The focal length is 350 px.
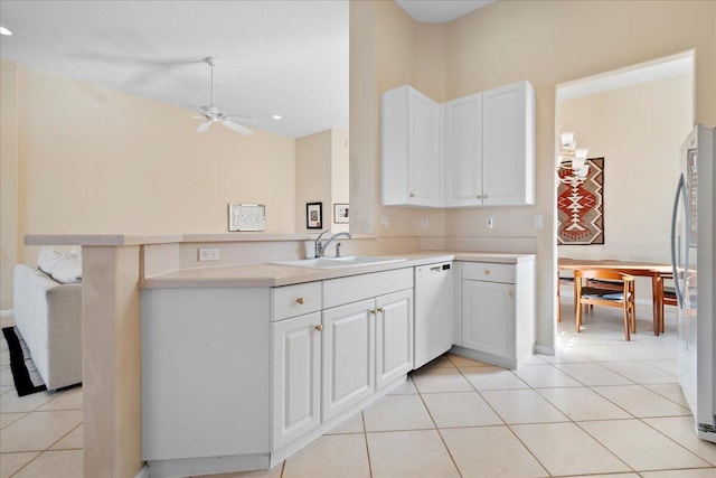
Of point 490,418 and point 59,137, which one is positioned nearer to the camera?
point 490,418

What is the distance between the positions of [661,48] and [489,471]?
299 cm

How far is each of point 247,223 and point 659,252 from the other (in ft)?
20.8

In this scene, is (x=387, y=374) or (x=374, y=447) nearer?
(x=374, y=447)

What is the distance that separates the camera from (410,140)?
290 cm

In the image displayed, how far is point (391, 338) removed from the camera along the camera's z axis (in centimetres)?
218

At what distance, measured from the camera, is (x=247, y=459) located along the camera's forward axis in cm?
156

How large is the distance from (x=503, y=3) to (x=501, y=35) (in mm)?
283

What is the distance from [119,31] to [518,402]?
485cm

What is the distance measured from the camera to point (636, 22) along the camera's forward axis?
8.55ft

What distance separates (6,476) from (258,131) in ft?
21.0

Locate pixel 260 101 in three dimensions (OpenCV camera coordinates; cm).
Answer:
(-156, -219, 566)

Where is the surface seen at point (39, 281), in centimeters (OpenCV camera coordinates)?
(-220, 29, 245)

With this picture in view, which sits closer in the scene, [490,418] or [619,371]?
[490,418]

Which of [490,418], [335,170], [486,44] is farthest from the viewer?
[335,170]

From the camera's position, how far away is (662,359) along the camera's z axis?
9.21ft

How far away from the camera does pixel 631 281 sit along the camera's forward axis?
338 cm

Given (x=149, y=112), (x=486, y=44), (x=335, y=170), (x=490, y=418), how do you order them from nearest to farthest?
1. (x=490, y=418)
2. (x=486, y=44)
3. (x=149, y=112)
4. (x=335, y=170)

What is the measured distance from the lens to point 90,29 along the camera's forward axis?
3.60 metres

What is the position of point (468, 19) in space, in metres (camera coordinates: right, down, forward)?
(1.07, -2.12, 3.44)

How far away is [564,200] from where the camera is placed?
511 cm

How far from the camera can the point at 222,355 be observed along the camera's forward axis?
149 centimetres

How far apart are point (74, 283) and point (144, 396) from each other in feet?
4.67
